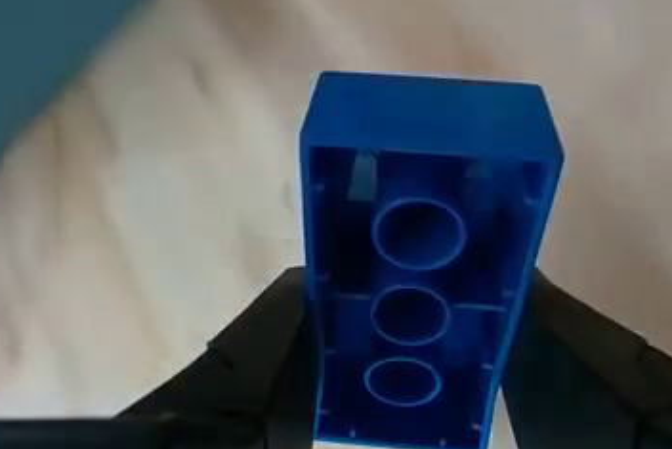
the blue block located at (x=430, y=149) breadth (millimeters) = 30
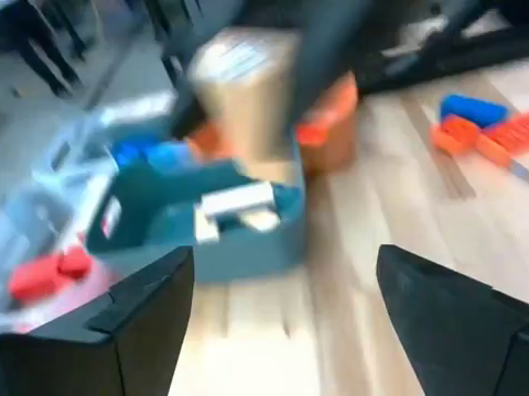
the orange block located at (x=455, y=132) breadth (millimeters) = 45
